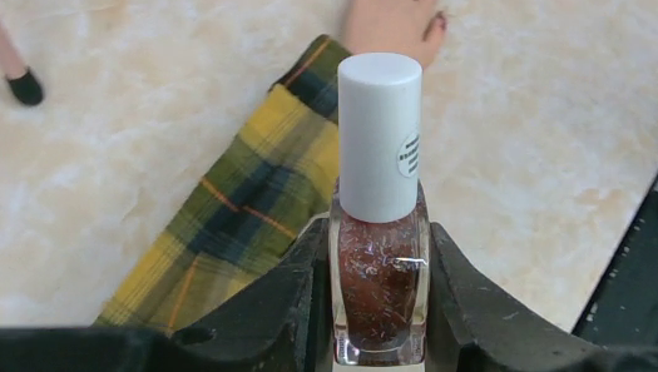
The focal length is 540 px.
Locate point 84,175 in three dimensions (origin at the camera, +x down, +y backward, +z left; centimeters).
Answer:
(-0.8, -39.7, 17.1)

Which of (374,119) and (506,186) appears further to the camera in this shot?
(506,186)

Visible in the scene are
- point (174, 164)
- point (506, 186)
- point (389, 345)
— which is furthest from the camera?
point (506, 186)

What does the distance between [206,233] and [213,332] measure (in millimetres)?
286

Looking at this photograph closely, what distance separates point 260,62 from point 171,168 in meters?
0.12

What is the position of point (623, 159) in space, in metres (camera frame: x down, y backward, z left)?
(-0.024, -0.483, -0.276)

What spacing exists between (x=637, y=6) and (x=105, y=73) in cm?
54.7

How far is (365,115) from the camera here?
9.6 centimetres

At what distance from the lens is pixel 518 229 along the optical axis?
1.435ft

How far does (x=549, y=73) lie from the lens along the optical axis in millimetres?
509

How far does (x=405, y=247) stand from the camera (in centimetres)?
10.8

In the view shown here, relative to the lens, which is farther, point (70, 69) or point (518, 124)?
point (518, 124)

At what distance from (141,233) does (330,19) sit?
24.7 centimetres

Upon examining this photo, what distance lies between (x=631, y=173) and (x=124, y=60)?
0.45 metres

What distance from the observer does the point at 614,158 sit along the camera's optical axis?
48.3cm

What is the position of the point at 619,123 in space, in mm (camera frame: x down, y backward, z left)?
(-61, -500, -282)

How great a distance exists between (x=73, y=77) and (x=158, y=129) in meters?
0.08

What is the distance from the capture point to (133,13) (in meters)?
0.46

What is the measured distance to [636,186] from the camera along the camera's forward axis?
0.47m

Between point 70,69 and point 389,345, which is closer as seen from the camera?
point 389,345

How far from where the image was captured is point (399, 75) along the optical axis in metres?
0.10

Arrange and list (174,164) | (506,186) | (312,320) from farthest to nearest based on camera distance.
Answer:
(506,186)
(174,164)
(312,320)

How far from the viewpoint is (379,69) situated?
9.7 cm
